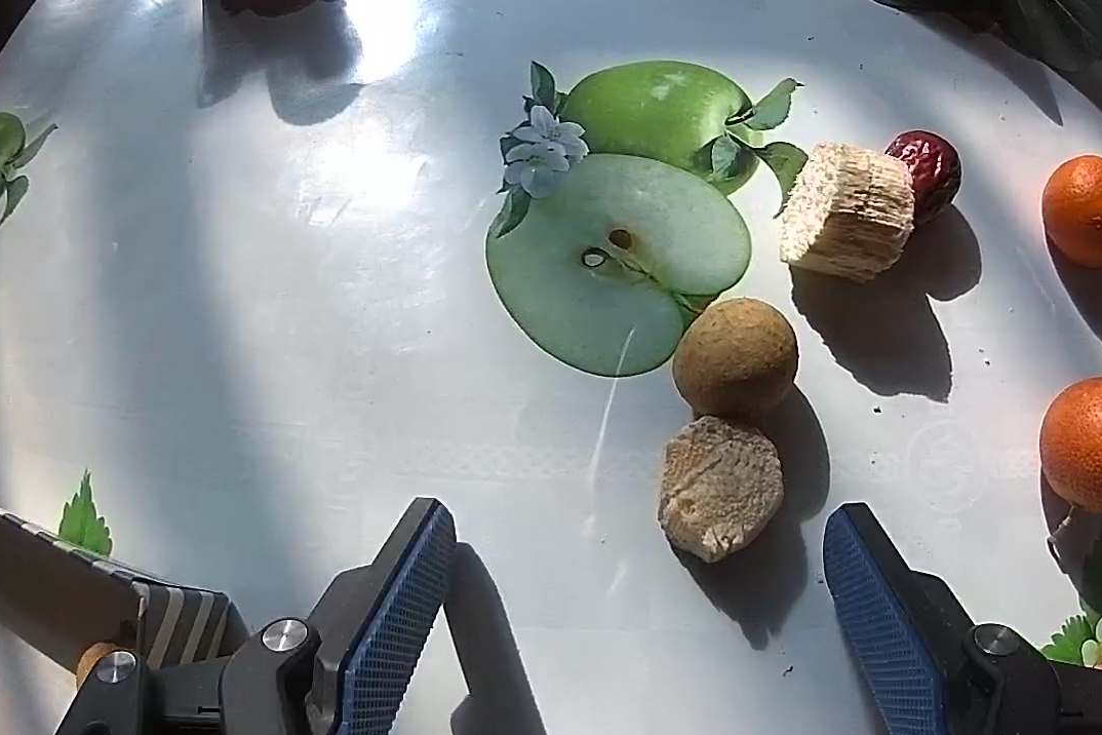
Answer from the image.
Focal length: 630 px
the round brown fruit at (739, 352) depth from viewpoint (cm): 11.5
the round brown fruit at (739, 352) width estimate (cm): 2.4
